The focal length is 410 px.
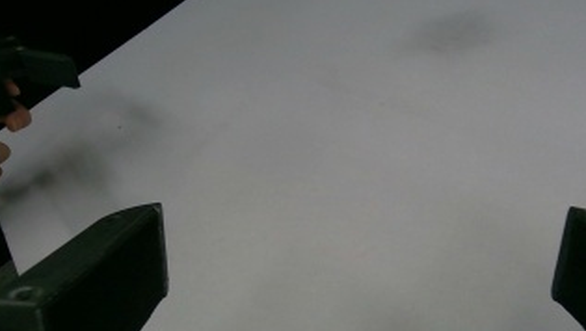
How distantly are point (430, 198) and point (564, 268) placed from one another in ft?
0.421

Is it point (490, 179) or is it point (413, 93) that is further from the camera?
point (413, 93)

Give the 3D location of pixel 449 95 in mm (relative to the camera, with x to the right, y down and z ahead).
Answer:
(101, -45, 258)

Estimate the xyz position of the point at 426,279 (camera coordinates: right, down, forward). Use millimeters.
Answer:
(63, 54, 184)

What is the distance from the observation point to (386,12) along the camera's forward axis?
0.354 meters

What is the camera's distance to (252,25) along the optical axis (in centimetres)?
43.9

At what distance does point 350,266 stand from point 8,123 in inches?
11.51

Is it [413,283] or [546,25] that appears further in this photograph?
[546,25]

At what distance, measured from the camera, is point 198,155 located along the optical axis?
32.2 cm

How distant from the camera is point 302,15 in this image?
41.0 centimetres

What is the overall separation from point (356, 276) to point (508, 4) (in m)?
0.237

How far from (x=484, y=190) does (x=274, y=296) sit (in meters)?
0.123

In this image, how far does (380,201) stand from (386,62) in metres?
0.131

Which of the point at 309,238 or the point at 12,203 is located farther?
the point at 12,203

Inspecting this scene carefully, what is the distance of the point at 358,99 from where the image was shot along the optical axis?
0.291 m

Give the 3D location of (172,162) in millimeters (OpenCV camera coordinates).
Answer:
(-96, -2, 329)

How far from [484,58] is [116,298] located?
27.0 cm

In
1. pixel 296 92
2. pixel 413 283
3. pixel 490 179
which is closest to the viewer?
pixel 413 283

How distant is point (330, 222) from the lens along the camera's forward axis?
229 mm

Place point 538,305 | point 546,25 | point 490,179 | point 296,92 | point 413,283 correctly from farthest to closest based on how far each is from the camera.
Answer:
point 296,92 > point 546,25 > point 490,179 > point 413,283 > point 538,305

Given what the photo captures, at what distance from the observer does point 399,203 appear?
219 mm

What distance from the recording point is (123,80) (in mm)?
471

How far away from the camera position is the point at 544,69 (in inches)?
9.47
